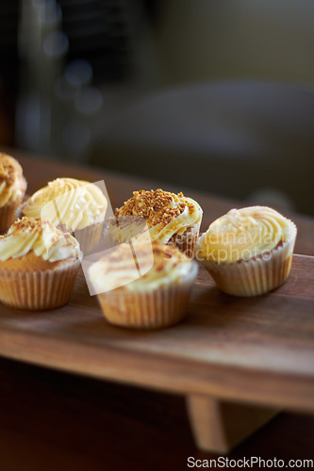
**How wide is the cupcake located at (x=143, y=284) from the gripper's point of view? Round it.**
Approximately 7 cm.

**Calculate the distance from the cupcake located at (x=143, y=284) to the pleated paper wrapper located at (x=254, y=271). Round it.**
Approximately 9 cm.

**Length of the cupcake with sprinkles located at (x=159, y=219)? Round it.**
Approximately 7 cm.

